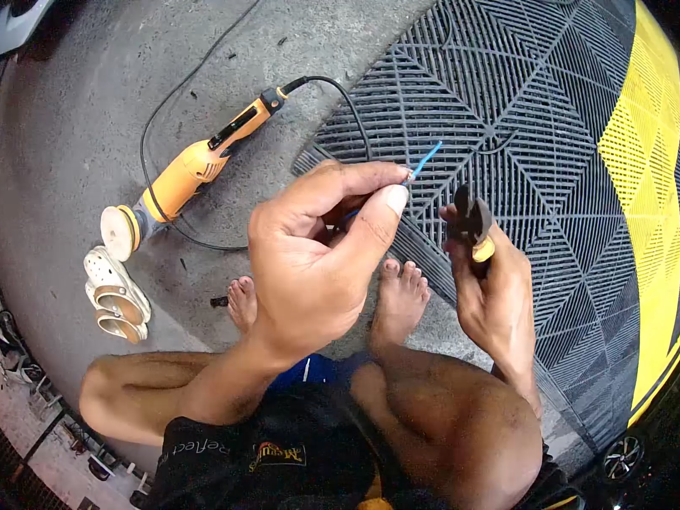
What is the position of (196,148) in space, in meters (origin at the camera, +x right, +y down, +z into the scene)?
(-0.224, -0.169, 0.343)

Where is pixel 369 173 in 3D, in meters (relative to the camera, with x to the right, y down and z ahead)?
(0.014, -0.037, 0.116)

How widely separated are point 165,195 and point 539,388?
3.353 feet

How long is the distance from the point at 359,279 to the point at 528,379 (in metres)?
0.214

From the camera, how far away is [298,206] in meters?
0.115

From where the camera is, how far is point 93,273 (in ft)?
1.512

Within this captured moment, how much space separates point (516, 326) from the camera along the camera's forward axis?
0.164m

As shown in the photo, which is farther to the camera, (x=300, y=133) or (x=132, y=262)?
(x=132, y=262)

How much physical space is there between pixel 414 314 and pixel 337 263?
367 millimetres

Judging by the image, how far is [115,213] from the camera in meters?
0.313

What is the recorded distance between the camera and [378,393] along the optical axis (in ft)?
0.910

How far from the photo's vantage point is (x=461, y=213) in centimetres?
38.1

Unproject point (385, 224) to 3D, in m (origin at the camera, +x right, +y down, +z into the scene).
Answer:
(0.021, -0.014, 0.120)

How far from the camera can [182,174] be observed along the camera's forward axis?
1.134ft

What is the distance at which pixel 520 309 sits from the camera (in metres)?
0.160

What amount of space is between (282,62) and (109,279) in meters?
0.639

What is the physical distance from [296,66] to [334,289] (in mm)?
389

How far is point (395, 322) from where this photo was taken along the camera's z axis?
1.402 ft

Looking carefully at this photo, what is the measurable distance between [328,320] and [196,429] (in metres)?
0.208
